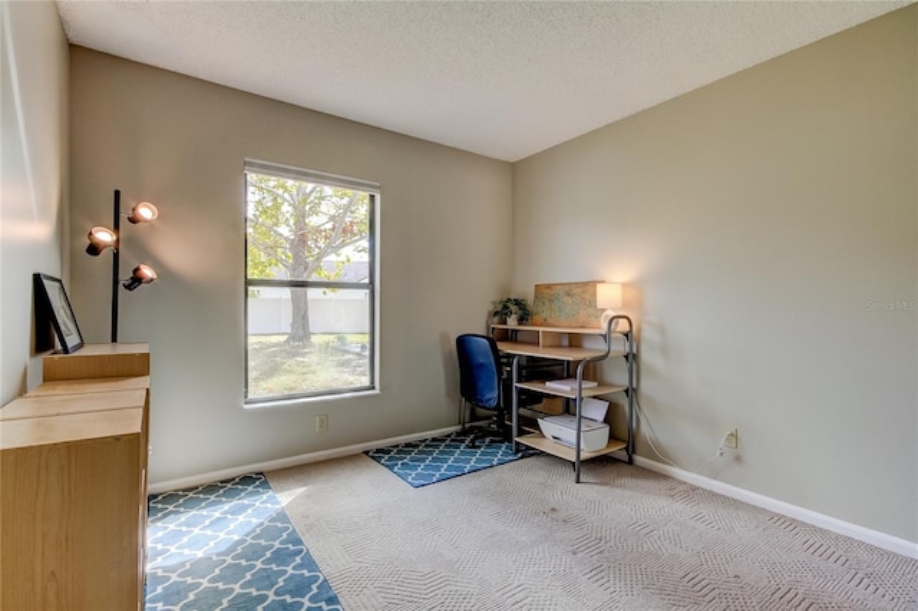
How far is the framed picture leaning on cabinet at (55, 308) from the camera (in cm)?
178.4
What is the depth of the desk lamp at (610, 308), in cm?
315.4
